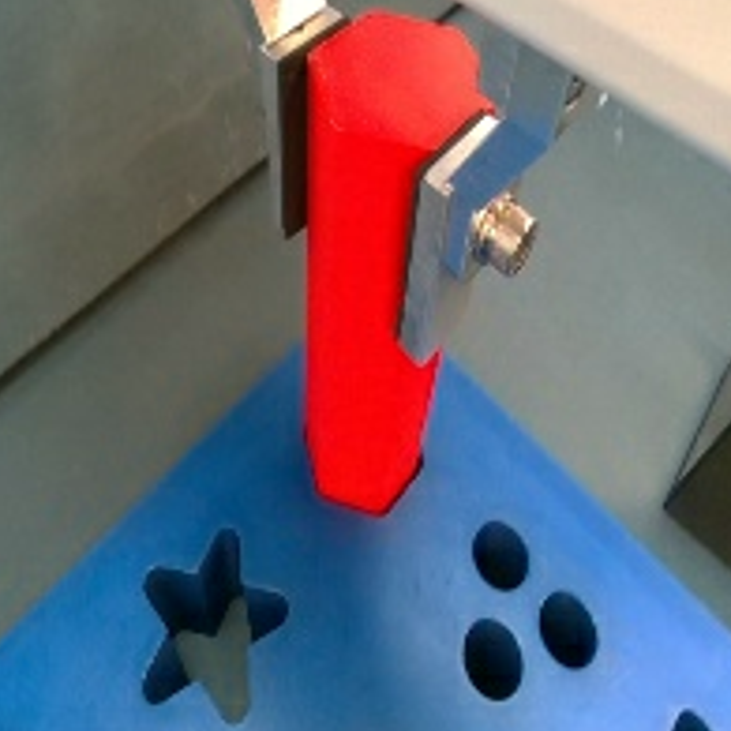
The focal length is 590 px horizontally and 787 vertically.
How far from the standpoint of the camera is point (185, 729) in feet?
0.53

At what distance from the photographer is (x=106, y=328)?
28.0 cm

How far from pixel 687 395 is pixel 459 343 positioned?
0.11 m

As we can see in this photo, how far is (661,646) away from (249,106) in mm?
277

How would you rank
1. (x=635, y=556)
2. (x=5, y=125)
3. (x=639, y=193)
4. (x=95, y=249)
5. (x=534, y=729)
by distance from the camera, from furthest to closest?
(x=639, y=193), (x=95, y=249), (x=5, y=125), (x=635, y=556), (x=534, y=729)

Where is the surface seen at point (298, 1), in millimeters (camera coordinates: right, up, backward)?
(-15, 60, -129)

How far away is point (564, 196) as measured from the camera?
13.97 inches

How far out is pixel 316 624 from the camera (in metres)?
0.18

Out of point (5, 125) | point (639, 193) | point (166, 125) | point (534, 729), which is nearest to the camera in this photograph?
point (534, 729)

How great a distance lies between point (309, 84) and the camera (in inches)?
5.03

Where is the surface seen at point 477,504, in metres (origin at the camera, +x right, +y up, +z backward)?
(0.038, -0.036, -0.202)

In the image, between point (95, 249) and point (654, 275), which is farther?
point (654, 275)

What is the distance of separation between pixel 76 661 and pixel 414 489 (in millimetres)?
113

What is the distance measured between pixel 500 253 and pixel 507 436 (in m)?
0.11

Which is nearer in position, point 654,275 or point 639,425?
point 639,425

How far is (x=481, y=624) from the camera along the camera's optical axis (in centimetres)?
18.6

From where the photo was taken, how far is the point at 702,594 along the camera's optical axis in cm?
24.9

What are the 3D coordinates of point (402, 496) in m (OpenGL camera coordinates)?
(0.013, -0.034, -0.201)

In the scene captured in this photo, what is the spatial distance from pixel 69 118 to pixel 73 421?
10.9cm

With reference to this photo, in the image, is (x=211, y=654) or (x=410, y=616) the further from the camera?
(x=211, y=654)

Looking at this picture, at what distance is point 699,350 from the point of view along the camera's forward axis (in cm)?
31.0

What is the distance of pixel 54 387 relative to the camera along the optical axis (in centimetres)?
26.2

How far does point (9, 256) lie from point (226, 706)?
0.18 meters
